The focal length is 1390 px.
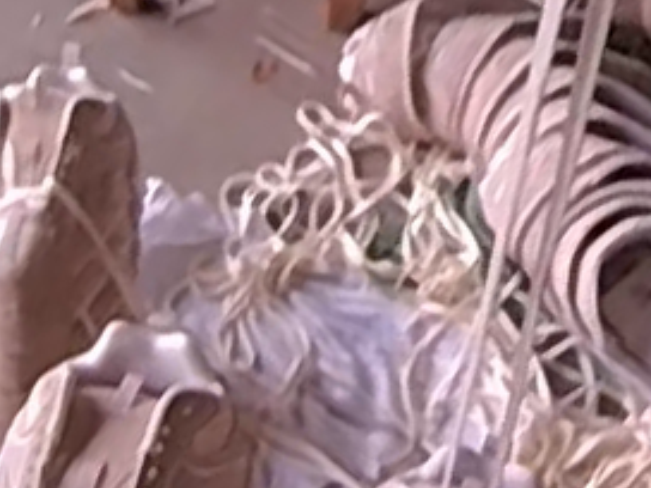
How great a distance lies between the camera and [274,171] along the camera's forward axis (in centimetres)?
157.8

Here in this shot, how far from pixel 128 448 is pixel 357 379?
670 millimetres

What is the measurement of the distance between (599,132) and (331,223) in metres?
0.30

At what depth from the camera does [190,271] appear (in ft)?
4.76

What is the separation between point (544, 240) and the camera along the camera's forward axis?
4.669 ft

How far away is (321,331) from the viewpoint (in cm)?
142.9

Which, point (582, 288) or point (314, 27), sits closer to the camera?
point (582, 288)

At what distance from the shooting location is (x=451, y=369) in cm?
140.9

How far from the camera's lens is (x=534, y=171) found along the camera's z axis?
1.45 m

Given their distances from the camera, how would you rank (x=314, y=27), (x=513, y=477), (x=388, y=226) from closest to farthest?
(x=513, y=477)
(x=388, y=226)
(x=314, y=27)

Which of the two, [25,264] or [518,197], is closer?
[25,264]

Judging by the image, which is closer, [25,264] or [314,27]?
[25,264]

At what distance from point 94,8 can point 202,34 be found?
141 millimetres

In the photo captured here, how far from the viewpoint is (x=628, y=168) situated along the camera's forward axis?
146.1 cm

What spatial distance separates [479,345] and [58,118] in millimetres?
488

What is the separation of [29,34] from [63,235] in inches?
23.51

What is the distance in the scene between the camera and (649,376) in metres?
1.42

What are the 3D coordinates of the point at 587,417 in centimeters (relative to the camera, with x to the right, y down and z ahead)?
(25.4, 16.9, 136.0)

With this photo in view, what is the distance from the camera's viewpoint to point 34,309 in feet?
3.83

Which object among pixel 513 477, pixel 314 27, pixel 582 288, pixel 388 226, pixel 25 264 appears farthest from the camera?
pixel 314 27

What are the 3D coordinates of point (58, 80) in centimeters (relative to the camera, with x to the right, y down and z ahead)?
(-24.0, -14.7, 124.9)

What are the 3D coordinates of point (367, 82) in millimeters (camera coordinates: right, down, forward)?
(47, -184, 1608)

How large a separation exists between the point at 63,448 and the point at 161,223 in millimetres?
736
